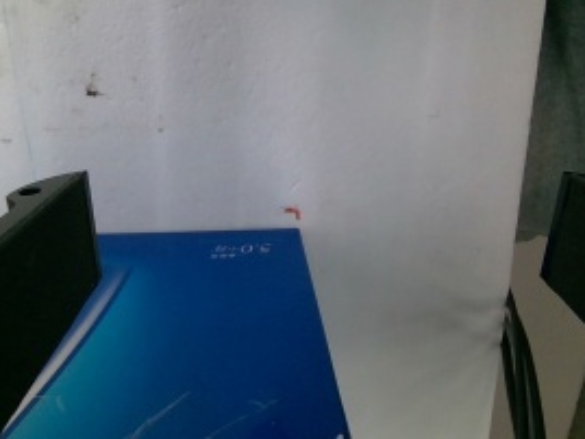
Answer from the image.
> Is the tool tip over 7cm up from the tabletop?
yes
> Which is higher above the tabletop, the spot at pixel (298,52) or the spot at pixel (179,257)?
spot at pixel (179,257)
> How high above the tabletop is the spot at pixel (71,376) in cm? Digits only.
11.7
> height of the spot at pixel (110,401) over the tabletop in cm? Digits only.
13.2
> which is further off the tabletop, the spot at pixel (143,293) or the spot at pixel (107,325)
spot at pixel (107,325)
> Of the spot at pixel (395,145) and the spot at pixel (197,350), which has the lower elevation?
spot at pixel (395,145)
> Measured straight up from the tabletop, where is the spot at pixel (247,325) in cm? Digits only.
9.6
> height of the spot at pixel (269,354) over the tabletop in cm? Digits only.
11.5
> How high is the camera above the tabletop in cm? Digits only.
27.0
